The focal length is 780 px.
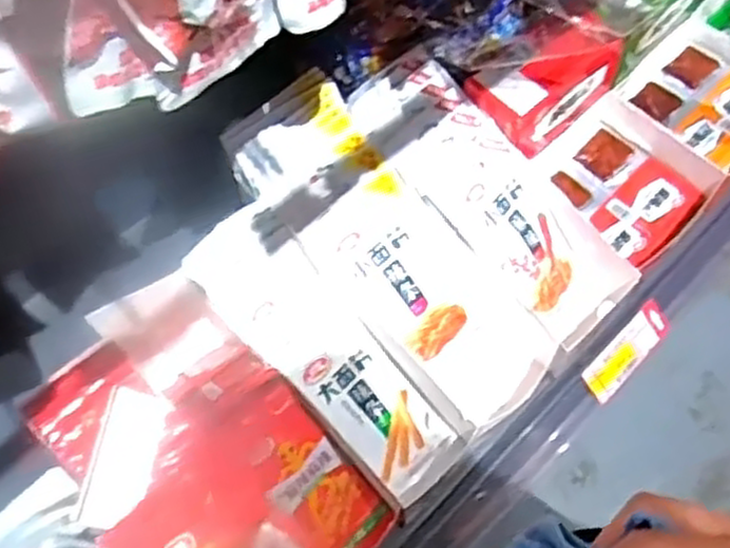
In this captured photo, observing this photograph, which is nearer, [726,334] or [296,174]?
[296,174]

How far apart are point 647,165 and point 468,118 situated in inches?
8.19

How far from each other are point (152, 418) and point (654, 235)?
0.47 m

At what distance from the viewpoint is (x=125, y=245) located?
2.497 feet

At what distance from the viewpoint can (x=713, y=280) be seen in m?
0.83

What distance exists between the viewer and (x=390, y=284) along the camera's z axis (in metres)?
0.66

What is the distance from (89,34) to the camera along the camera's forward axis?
37.9 cm

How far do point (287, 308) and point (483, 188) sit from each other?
0.622 feet

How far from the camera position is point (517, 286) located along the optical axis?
0.67 meters

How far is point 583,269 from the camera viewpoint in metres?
0.69

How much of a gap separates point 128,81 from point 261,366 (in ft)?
0.80

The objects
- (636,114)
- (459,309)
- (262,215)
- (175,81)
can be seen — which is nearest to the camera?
(175,81)

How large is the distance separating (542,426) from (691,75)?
1.319 feet

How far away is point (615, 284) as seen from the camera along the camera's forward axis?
67.2 centimetres

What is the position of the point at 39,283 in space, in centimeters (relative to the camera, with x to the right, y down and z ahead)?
(-29.2, 0.7, 74.9)

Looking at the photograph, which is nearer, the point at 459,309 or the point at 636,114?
the point at 459,309

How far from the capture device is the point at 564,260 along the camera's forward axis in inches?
27.39

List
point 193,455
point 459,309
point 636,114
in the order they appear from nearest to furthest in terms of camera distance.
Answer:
point 193,455, point 459,309, point 636,114

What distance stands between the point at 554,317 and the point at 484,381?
8.4cm

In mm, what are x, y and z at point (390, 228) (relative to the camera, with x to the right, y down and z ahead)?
(22, -38, 652)

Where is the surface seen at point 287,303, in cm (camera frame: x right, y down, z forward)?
(-5.9, 2.2, 62.0)

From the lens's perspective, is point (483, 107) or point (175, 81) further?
point (483, 107)

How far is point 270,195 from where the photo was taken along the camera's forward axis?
2.002ft
